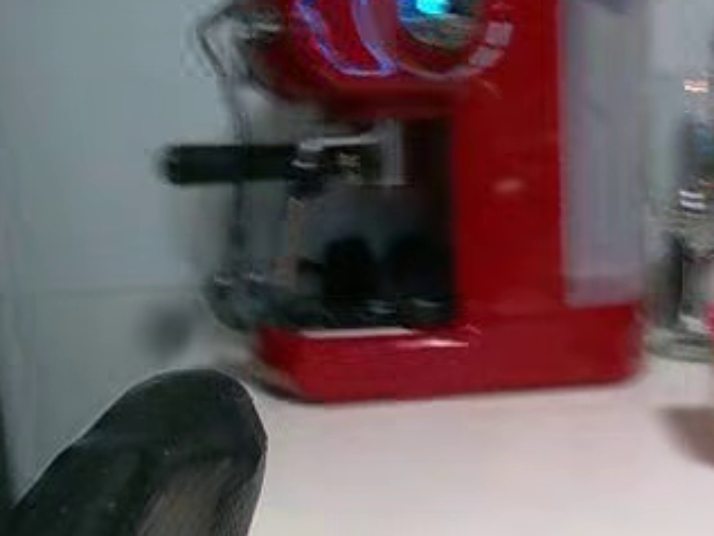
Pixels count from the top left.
**At what distance from the camera does the spot at pixel <611, 388> appear?**
55.0cm

**Please tell me the depth of the spot at pixel <546, 235> as seen from the camera.**
54.8cm

**What's the camera's distance to the spot at pixel <16, 115>?**
76.4cm

**depth from camera for the spot at pixel <620, 530>**
33.3cm

**how far is the spot at pixel <487, 7> from the spot at pixel <620, 530> in real life**
31.7cm

**what depth is the spot at pixel <539, 215> at**
54.6cm

**What's farther from the viewpoint: the spot at pixel <487, 7> or the spot at pixel <600, 505>?**
the spot at pixel <487, 7>

